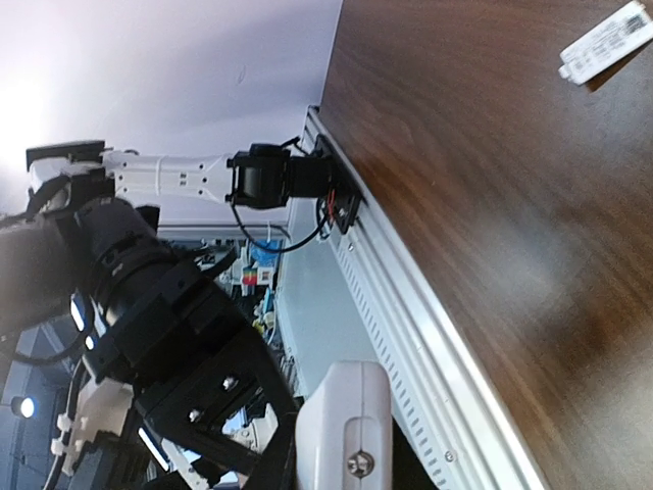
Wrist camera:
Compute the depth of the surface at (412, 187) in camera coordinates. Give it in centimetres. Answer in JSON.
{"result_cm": 31.7}

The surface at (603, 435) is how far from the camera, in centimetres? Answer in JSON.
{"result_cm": 12.5}

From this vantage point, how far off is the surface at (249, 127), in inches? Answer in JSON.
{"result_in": 24.7}

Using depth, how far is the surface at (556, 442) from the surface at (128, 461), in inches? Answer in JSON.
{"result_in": 9.4}

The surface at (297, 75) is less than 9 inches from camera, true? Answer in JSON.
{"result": false}

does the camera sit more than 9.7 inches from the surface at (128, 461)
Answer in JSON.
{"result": false}

